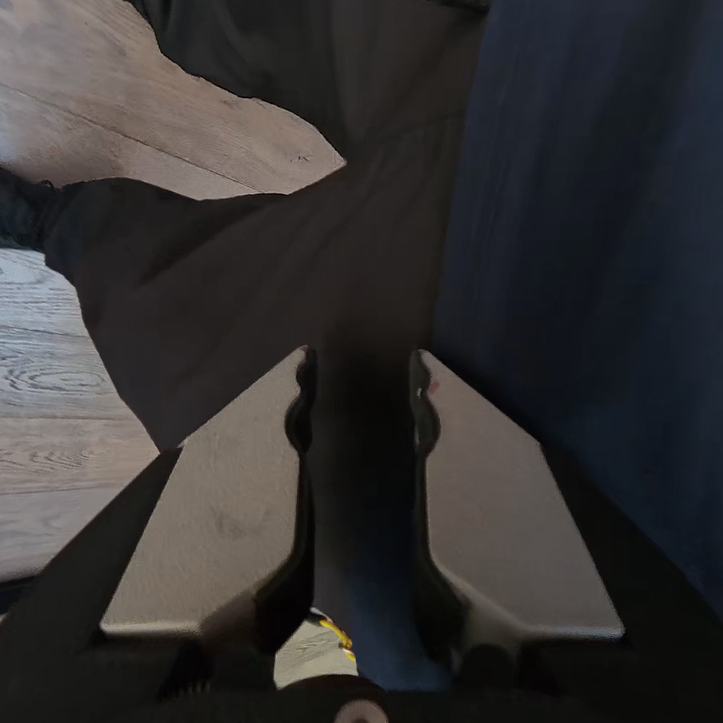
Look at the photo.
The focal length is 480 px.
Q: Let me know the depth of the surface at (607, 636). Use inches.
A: 2.3 inches from the camera.
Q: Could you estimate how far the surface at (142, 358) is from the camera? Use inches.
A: 10.6 inches.
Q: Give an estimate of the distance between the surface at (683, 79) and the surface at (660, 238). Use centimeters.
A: Somewhere around 2.5 centimeters.
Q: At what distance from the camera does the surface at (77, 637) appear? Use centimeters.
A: About 6.0 centimeters.
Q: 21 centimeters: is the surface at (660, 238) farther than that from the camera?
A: Nope
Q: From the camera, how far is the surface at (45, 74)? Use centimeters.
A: That's 66.4 centimeters.
